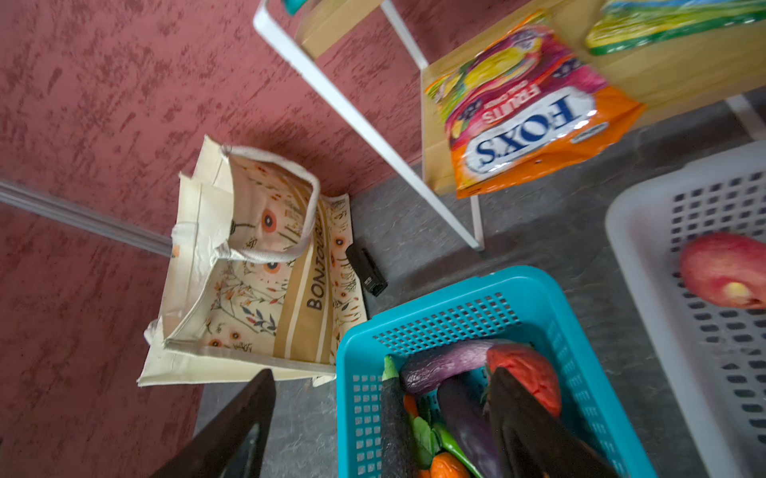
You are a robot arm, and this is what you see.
(1) Where's the teal plastic basket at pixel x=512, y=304 relative to the claw, left or right?
Solution: right
(2) Approach-axis distance from fingertips to the teal plastic basket, please. No need to be exact.
Solution: 0.16 m
